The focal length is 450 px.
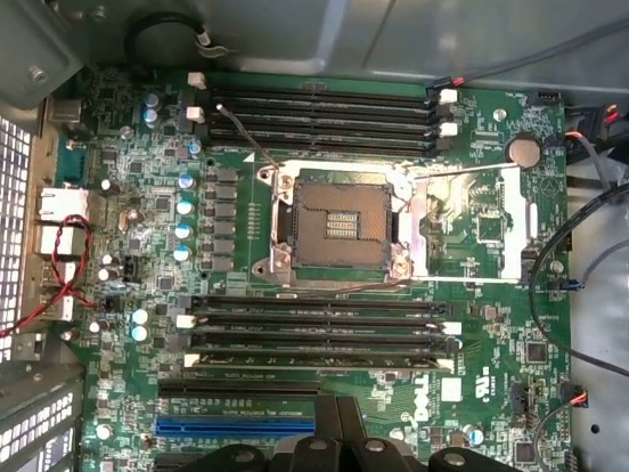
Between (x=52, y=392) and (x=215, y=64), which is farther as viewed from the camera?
(x=215, y=64)

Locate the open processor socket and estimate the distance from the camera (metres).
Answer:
[337,224], 0.267 metres

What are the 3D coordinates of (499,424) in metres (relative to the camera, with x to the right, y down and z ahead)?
(0.109, 0.111, 0.266)

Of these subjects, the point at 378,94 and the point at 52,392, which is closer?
the point at 52,392

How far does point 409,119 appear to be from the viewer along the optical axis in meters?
0.275

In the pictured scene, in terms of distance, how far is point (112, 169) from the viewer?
25.6cm

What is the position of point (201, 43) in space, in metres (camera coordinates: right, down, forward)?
(-0.062, -0.105, 0.241)

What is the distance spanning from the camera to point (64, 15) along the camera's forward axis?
0.187 m

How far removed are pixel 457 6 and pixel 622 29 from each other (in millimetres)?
85

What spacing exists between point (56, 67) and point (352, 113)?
0.159 meters

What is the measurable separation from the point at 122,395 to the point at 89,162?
13.4 centimetres

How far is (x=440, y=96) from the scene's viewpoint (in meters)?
0.266

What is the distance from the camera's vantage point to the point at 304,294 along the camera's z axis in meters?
0.261

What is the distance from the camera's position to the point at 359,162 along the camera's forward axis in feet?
0.895

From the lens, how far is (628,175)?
30.2 cm

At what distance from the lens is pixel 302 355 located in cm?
25.6

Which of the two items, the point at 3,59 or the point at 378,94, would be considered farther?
the point at 378,94

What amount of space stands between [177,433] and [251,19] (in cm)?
22.0
